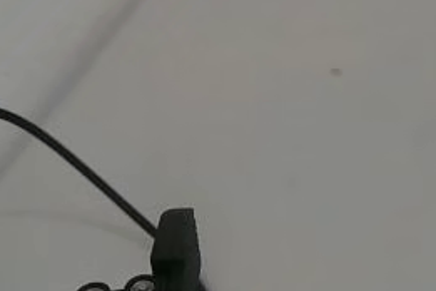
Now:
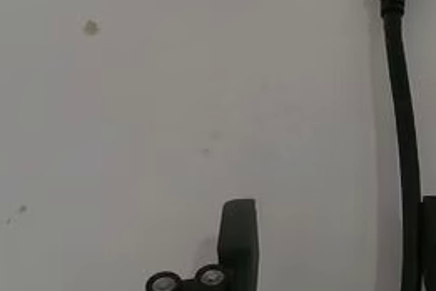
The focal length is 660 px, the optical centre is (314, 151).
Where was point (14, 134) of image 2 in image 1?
[275, 146]
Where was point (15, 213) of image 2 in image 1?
[280, 189]
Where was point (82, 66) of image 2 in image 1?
[318, 105]
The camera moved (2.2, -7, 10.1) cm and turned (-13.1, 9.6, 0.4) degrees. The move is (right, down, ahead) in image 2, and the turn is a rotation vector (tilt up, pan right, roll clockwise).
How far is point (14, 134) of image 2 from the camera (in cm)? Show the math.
Same point in image 1: (275, 146)
Lens distortion: small
Without the rotation = (275, 146) rotated by (13.1, -9.6, -0.4) degrees = (158, -10)
Shift in x = 158 − 14 = 144 px
Pixels from centre = 158 − 314 = -156 px
Depth = (focal length × move right − pixels from centre × move ahead) / shift = (660 × 2.2 − (-156) × 10.1) / 144 = (1452 − (-1575.6)) / 144 = 3027.6 / 144 = 21.0 cm
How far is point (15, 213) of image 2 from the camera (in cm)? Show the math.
Same point in image 1: (280, 189)
Lens distortion: small
Without the rotation = (280, 189) rotated by (13.1, -9.6, -0.4) degrees = (165, 36)
Shift in y = 36 − 213 = -177 px
Pixels from centre = 36 − 151 = -115 px
Depth = (focal length × move down − pixels from centre × move ahead) / shift = (660 × (-7) − (-115) × 10.1) / (-177) = (-4620 − (-1161.5)) / (-177) = -3458.5 / (-177) = 19.5 cm
